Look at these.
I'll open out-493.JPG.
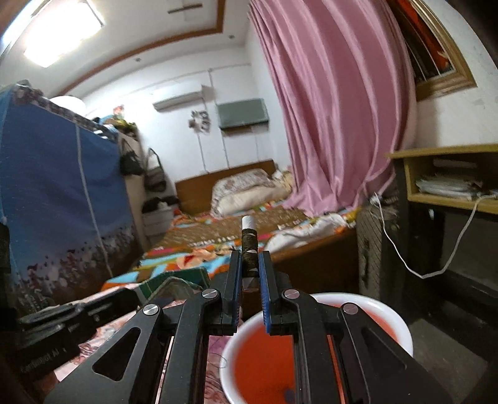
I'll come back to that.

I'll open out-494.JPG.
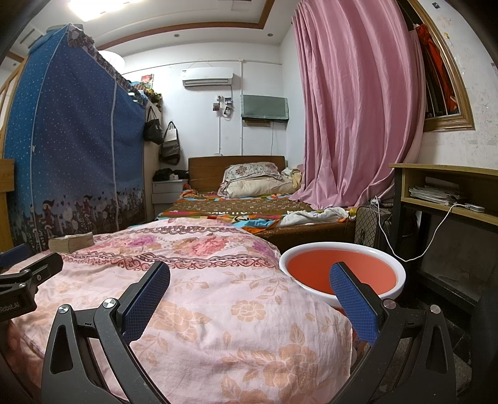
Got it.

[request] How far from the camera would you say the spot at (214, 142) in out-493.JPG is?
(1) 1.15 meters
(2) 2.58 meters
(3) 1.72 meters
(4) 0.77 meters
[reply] 2
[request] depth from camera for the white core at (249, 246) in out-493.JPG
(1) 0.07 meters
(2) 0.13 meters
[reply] 2
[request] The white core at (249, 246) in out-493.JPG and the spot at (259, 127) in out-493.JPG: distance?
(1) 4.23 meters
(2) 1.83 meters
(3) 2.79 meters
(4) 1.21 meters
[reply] 3
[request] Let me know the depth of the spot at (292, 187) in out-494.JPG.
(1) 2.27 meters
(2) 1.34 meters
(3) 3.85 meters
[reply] 1
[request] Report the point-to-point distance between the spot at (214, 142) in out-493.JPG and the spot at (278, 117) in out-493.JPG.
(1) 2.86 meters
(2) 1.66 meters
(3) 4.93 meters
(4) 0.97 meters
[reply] 4
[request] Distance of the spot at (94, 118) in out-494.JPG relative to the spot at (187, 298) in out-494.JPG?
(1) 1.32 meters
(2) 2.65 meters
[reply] 1
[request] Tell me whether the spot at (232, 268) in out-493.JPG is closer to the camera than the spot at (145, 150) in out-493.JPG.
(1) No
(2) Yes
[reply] 2
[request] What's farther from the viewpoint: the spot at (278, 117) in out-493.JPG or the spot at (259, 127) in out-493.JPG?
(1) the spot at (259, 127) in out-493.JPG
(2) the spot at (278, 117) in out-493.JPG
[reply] 1
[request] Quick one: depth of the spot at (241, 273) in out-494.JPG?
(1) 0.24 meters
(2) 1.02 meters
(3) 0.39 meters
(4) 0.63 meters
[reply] 1
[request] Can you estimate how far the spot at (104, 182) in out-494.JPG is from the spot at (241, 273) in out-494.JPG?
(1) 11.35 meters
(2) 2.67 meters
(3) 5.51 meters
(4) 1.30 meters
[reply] 4
